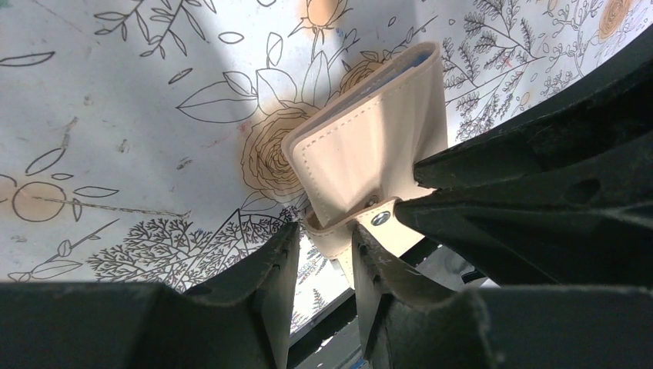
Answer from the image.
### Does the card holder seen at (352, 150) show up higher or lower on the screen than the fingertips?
higher

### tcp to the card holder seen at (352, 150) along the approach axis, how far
12 mm

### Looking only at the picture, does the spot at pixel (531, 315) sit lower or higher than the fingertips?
lower

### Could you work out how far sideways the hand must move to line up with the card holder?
right: 12 mm

